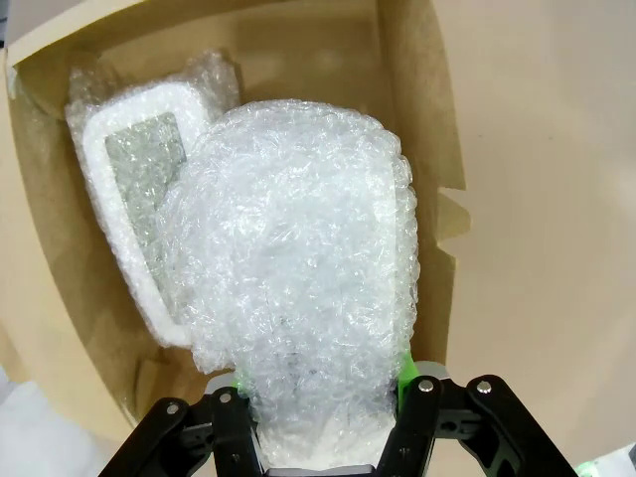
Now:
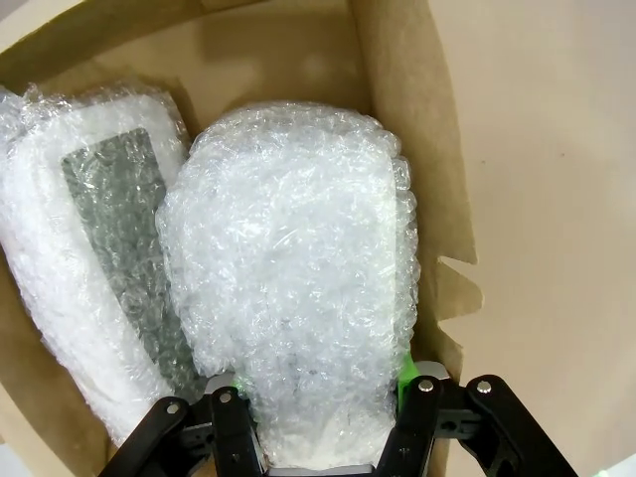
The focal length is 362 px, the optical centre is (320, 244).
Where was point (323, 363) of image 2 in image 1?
moved
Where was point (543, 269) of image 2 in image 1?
[529, 237]
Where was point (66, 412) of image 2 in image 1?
[104, 327]
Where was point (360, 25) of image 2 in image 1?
[386, 23]
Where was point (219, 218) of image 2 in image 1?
moved
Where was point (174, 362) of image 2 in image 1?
hidden
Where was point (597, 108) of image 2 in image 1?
[581, 103]
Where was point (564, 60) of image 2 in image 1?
[552, 61]
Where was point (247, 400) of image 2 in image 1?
on the gripper
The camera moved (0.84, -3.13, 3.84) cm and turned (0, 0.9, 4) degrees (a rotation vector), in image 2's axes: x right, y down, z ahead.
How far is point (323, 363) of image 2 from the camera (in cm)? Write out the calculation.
Match in image 1: it moved, so can't triangulate
Estimated depth ≈ 10.2 cm
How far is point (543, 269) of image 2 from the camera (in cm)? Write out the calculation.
Match in image 1: (529, 237)
Lens distortion: too large to triangulate
Estimated depth ≈ 19.8 cm
